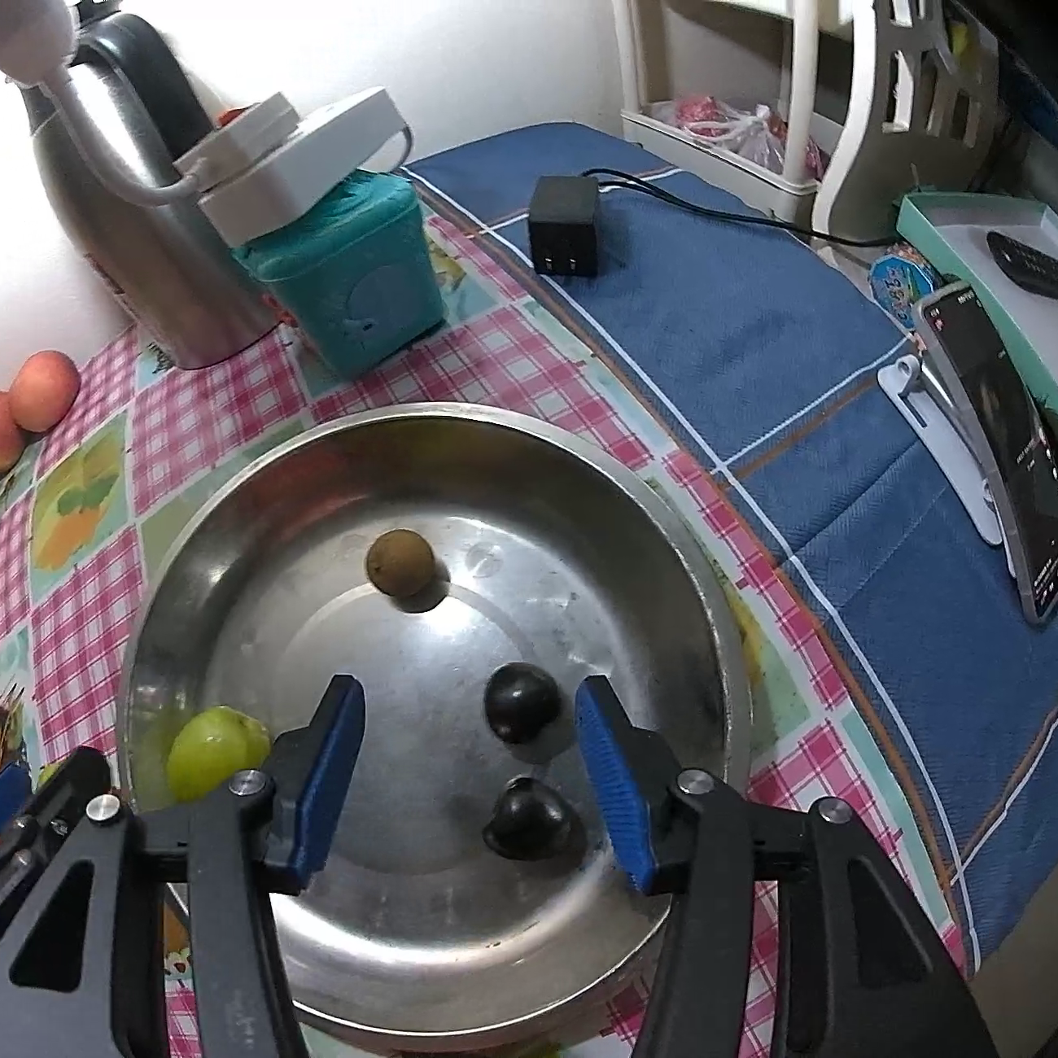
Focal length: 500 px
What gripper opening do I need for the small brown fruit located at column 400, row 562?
About 2.4 centimeters across.
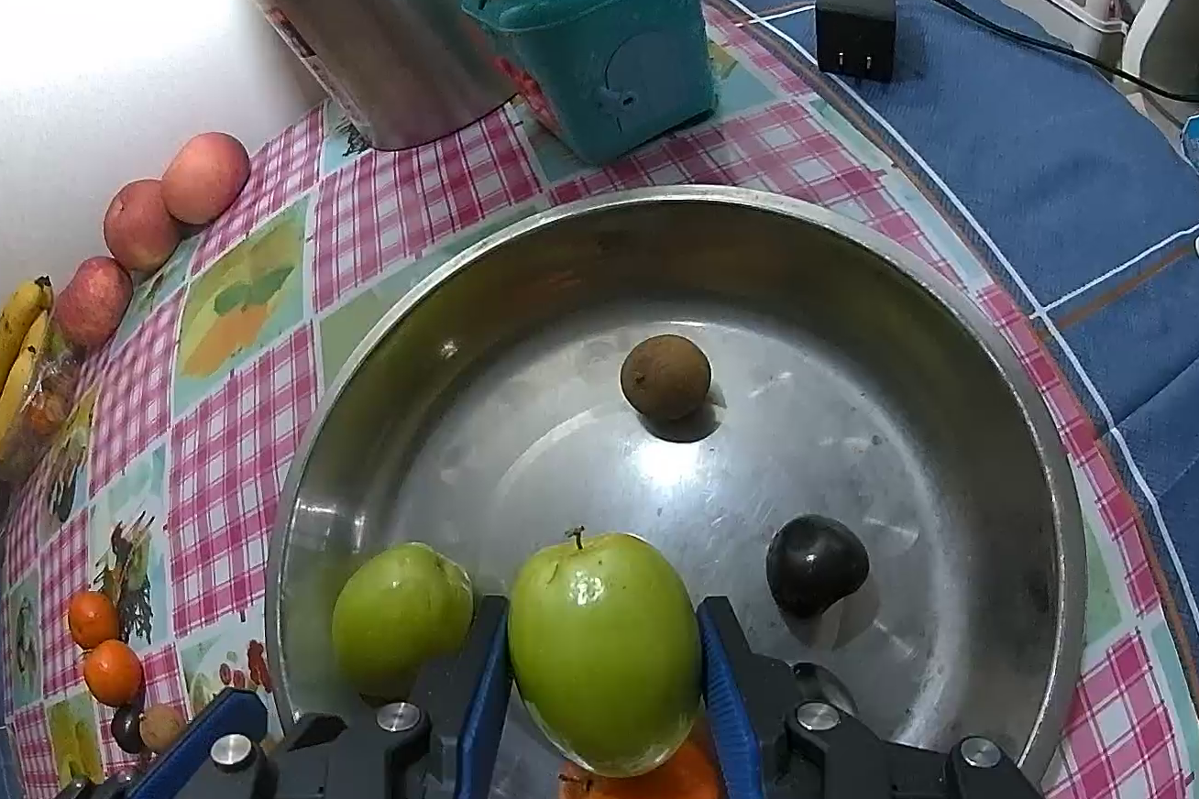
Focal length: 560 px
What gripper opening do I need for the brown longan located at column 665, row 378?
About 2.6 centimeters across.
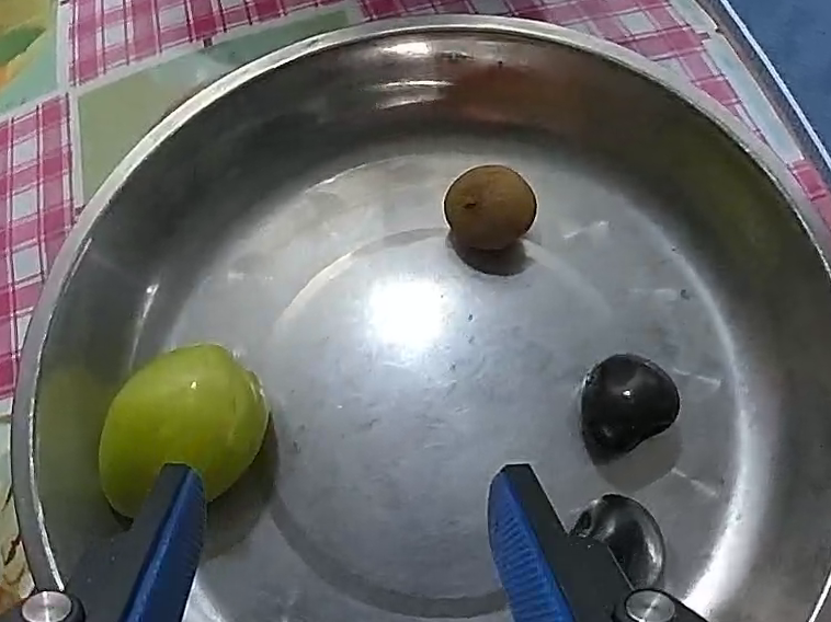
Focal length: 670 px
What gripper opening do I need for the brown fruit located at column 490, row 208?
About 2.6 centimeters across.
